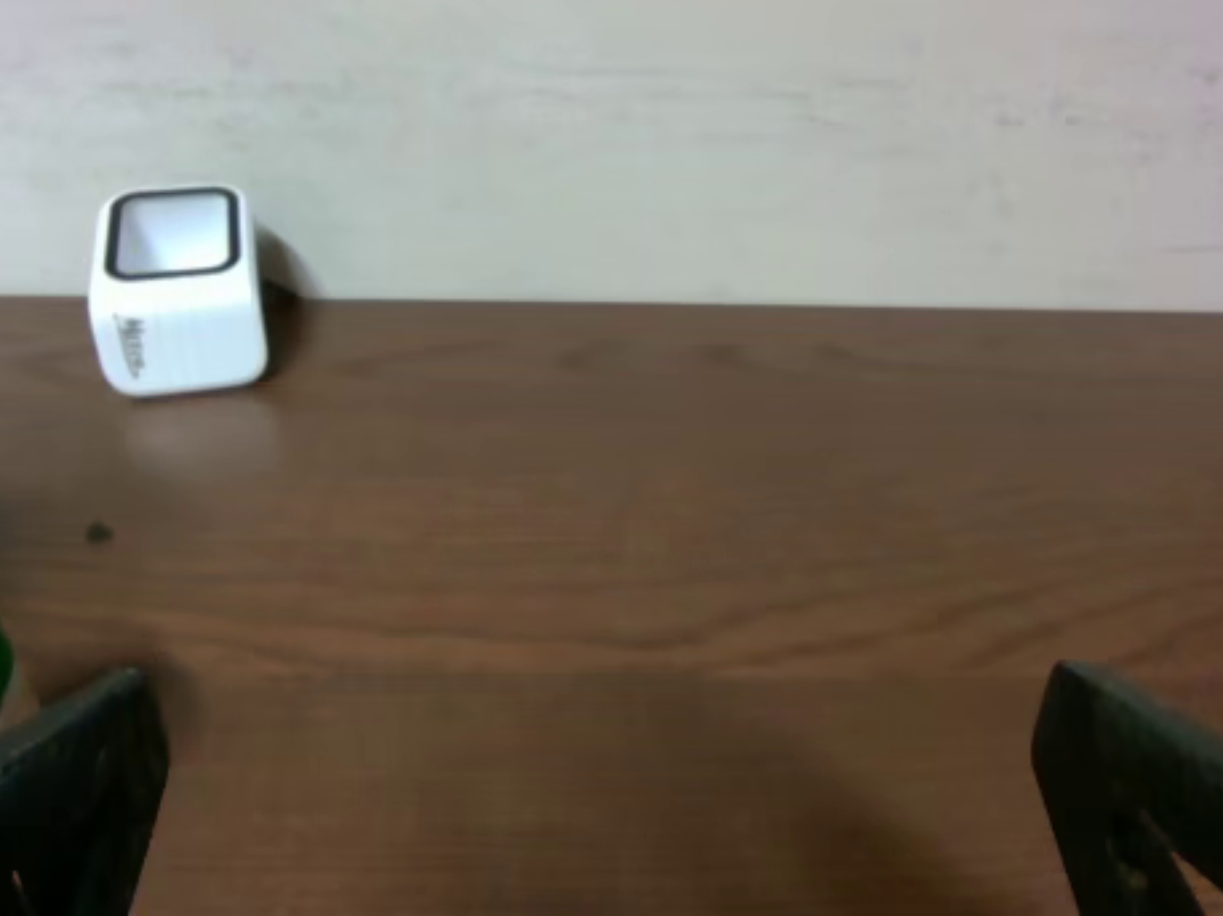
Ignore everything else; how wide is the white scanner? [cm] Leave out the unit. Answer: 8.5
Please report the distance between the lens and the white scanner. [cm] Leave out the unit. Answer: 46.7
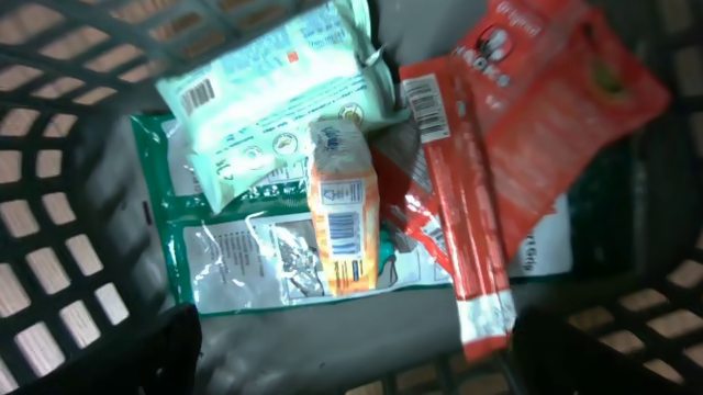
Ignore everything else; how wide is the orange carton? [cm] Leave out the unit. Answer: 2.9
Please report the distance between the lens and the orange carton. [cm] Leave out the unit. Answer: 14.6
